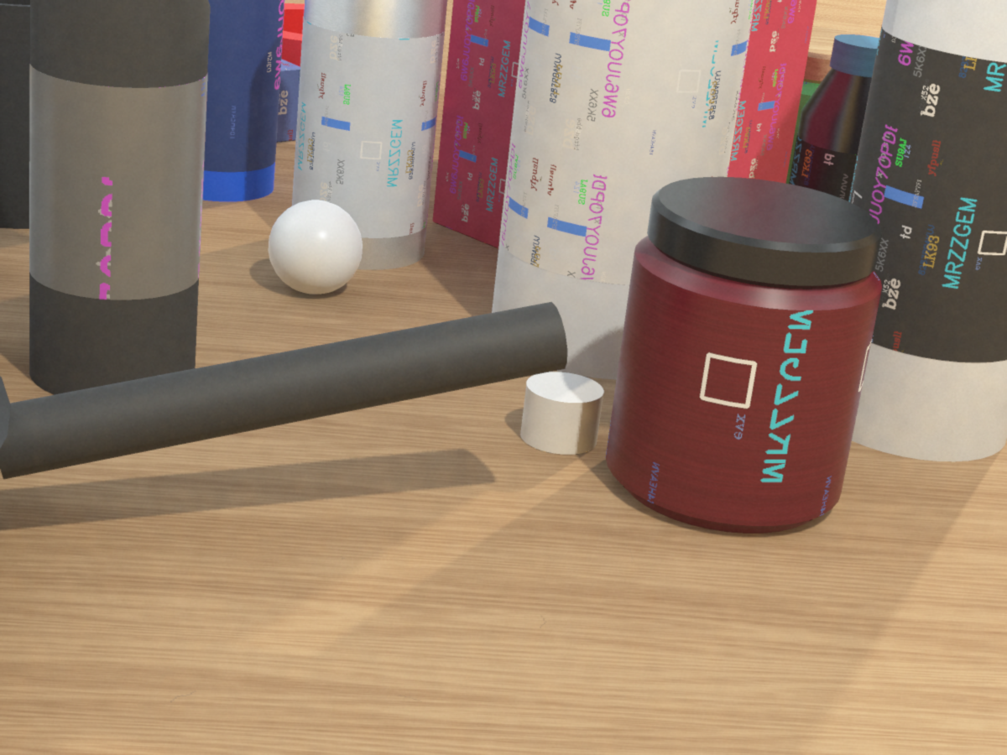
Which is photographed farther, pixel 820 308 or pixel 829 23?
pixel 829 23

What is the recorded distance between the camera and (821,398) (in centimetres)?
56.5

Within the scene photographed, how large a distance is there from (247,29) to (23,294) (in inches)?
7.40

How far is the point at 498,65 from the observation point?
0.810 meters

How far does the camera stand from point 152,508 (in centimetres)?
55.6

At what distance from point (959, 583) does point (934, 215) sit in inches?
5.37

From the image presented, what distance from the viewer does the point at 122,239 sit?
0.602m

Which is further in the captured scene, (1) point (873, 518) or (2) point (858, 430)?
(2) point (858, 430)

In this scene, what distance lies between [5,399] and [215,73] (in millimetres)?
355

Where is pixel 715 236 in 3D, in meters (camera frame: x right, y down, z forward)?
(0.066, -0.044, 0.548)

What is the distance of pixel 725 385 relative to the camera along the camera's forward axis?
0.559 meters

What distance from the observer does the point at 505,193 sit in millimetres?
711

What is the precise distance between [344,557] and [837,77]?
37.9cm

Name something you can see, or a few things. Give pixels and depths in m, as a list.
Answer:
- cap (561, 413): 0.620 m
- jar (743, 353): 0.554 m

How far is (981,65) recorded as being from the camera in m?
0.602

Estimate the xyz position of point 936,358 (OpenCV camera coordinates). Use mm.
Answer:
(158, -7, 641)

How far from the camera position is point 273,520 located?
557 millimetres

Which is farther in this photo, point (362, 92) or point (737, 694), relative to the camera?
point (362, 92)
